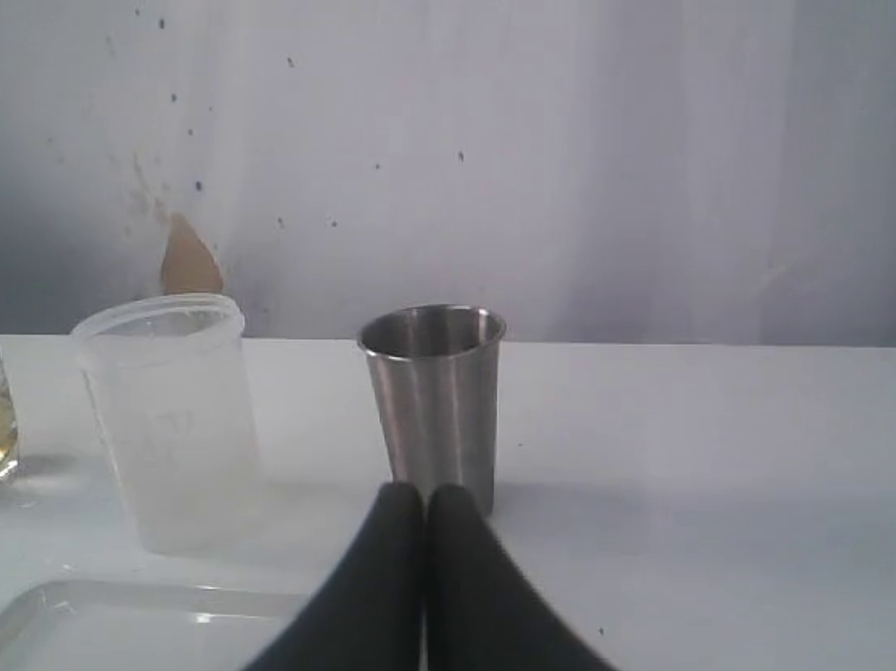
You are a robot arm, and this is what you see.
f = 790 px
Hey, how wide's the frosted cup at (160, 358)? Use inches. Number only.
3.5
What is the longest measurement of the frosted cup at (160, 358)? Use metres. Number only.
0.165
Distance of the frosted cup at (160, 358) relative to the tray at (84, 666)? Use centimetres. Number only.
16.6
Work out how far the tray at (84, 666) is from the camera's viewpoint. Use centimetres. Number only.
41.3
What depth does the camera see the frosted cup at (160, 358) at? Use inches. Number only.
17.9
